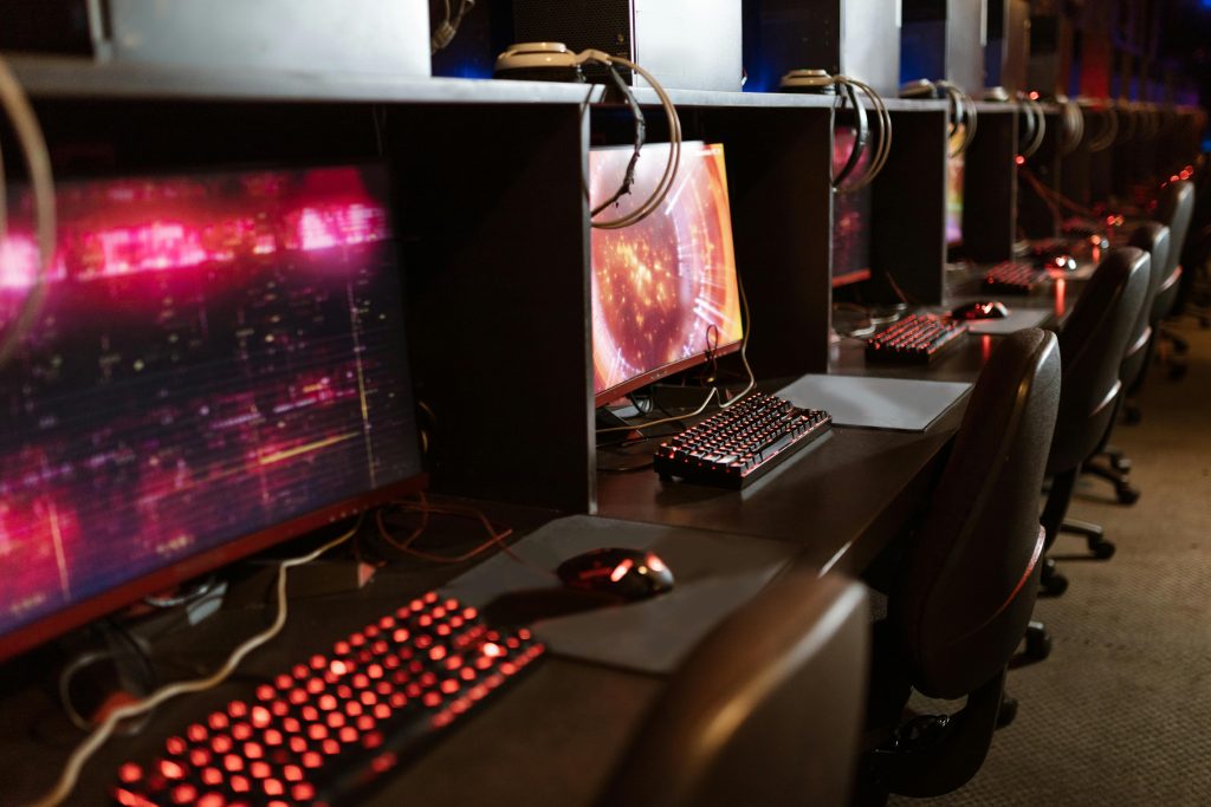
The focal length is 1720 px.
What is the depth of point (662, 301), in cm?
241.2
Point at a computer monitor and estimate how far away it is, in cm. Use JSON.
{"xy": [661, 269], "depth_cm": 240.7}
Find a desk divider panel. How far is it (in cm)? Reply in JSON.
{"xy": [499, 297], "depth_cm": 200.9}
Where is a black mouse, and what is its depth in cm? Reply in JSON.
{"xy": [616, 572], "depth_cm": 175.5}
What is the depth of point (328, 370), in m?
1.83
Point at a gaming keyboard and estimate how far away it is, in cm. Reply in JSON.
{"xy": [740, 442], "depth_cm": 215.3}
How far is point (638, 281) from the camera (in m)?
2.34
